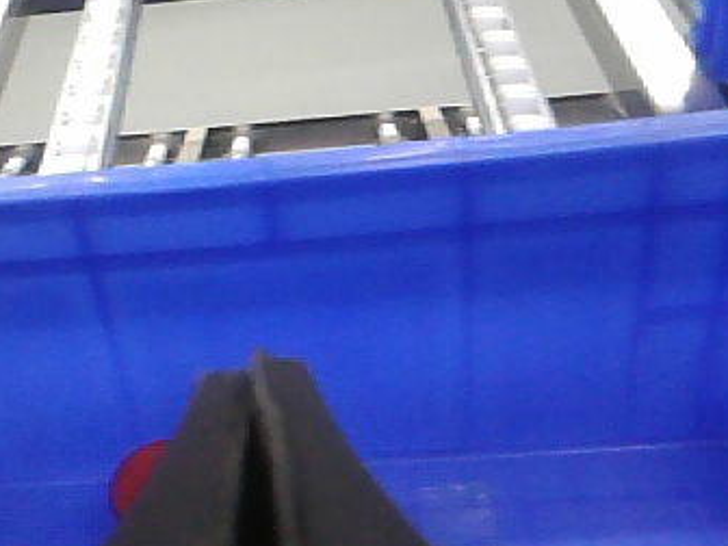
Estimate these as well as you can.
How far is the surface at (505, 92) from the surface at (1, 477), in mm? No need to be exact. approximately 411 mm
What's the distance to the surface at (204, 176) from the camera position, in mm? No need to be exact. approximately 373 mm
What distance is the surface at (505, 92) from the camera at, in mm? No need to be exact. approximately 714 mm
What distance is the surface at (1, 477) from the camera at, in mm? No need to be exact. approximately 466 mm
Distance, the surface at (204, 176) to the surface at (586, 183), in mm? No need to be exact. approximately 134 mm
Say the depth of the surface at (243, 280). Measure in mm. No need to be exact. approximately 399 mm
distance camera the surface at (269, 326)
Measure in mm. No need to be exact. approximately 416 mm
